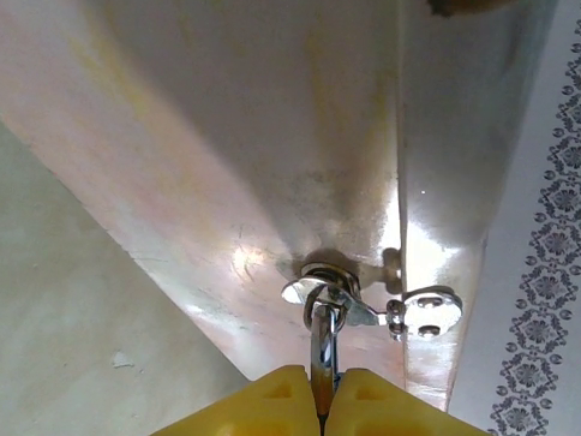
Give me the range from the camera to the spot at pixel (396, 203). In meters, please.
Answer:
Somewhere near 0.074 meters.
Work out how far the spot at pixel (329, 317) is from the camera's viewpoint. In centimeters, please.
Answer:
It's about 9.7 centimeters away.
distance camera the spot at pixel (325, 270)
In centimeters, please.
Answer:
It's about 9.6 centimeters away.
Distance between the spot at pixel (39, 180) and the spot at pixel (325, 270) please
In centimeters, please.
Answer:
roughly 7.9 centimeters
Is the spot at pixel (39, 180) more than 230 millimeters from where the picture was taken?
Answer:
no
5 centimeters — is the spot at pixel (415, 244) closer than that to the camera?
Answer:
no
